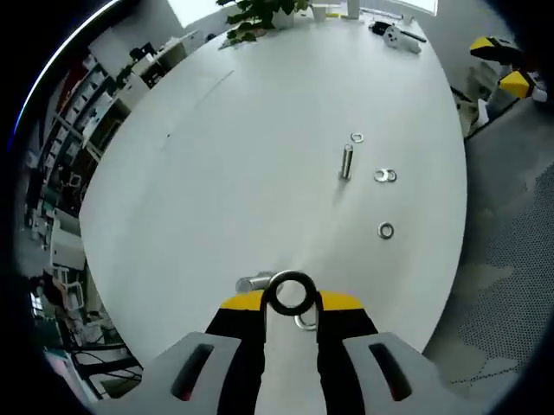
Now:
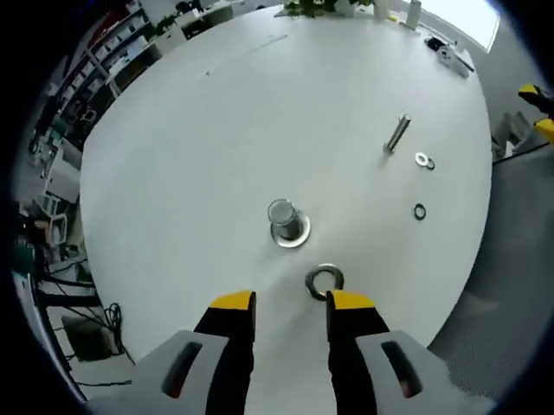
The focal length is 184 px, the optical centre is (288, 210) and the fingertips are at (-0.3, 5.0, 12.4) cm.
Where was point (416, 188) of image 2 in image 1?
[379, 208]
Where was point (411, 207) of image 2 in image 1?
[377, 229]
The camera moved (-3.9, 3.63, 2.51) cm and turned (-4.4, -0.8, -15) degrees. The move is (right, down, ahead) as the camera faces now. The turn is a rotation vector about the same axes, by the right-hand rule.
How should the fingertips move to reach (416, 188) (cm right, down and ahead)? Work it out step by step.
In image 1: (379, 208)
Lens distortion: too large to triangulate
Depth ≈ 17.9 cm
Right of the camera ≈ 15.4 cm
Down from the camera ≈ -2.6 cm
From the fingertips = (right, down, depth) − fingertips = (15.4, -2.6, 17.9) − (-0.3, 5.0, 12.4) = (15.7, -7.6, 5.5) cm
If I closed now, would that point be between the fingertips? no
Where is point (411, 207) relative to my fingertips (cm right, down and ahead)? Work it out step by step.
In image 1: (377, 229)
Lens distortion: too large to triangulate
Depth ≈ 17.3 cm
Right of the camera ≈ 13.9 cm
Down from the camera ≈ -0.3 cm
From the fingertips = (right, down, depth) − fingertips = (13.9, -0.3, 17.3) − (-0.3, 5.0, 12.4) = (14.2, -5.3, 4.9) cm
If I closed now, would that point be between the fingertips? no
